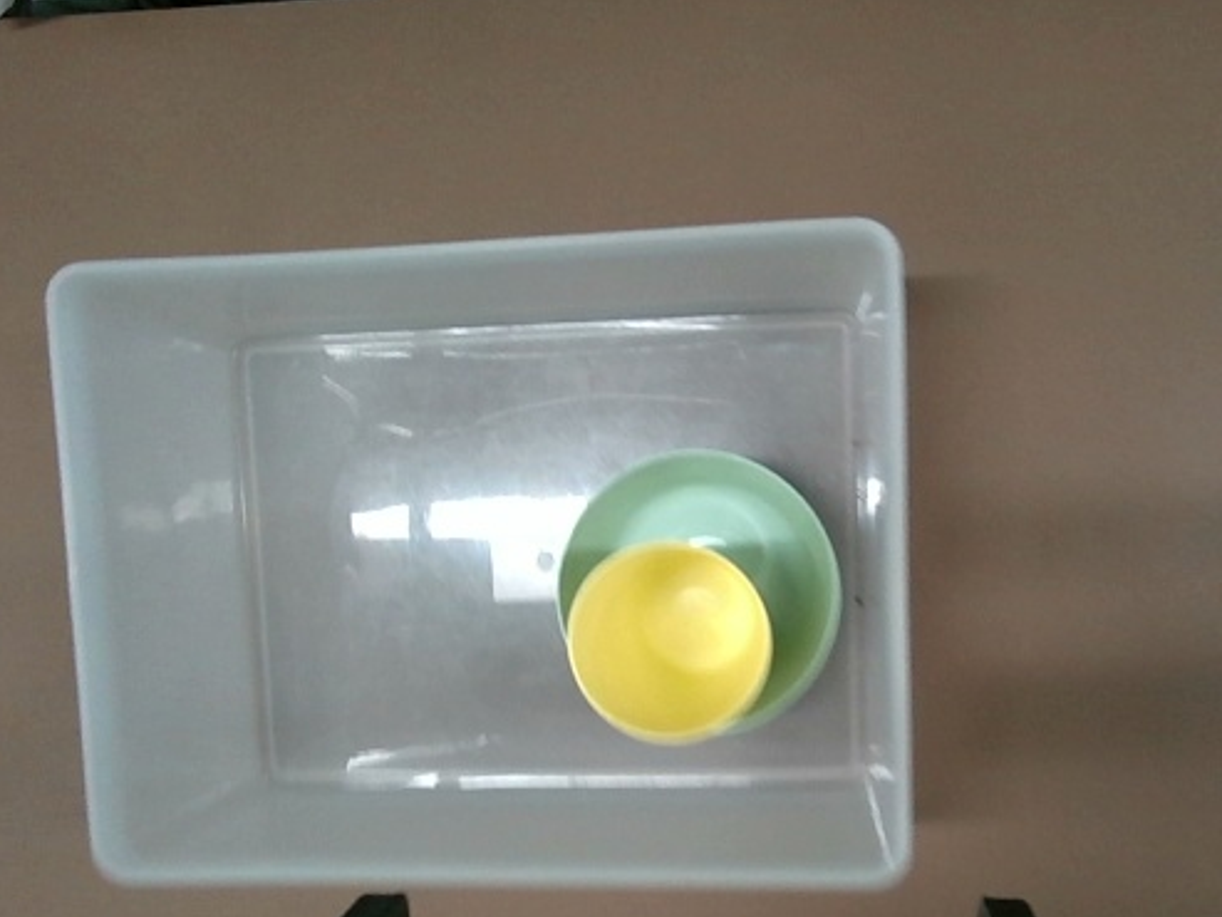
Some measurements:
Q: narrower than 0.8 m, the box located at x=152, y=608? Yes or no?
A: yes
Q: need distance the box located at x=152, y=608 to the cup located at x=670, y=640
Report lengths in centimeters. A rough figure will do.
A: 22 cm
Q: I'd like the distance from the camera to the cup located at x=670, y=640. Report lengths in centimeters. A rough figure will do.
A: 39 cm
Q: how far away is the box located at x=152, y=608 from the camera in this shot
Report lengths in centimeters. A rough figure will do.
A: 40 cm
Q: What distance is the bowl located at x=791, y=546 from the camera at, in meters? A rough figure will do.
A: 0.41 m
